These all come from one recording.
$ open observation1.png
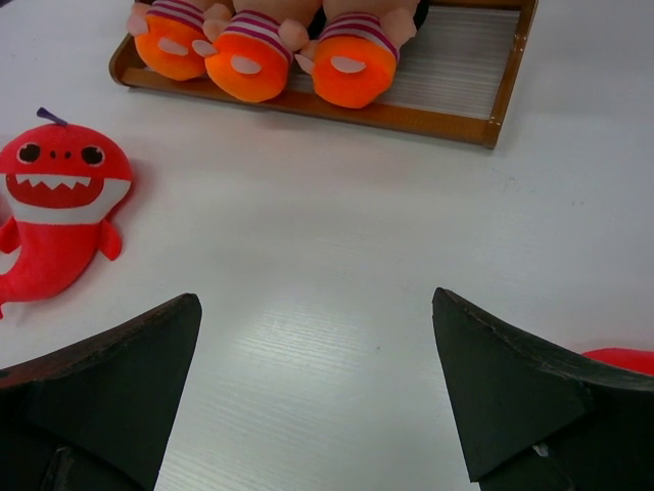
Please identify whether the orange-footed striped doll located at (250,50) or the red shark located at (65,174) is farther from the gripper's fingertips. The red shark
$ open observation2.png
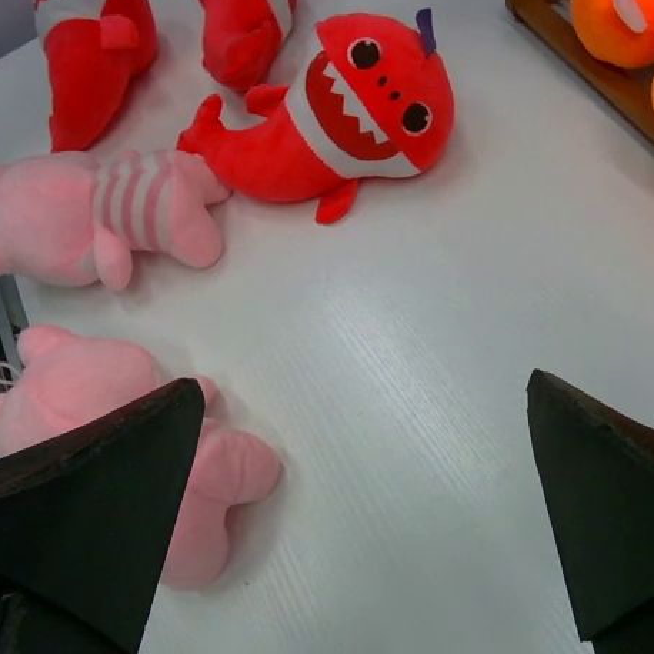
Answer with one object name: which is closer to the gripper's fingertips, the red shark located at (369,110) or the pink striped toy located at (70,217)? The red shark
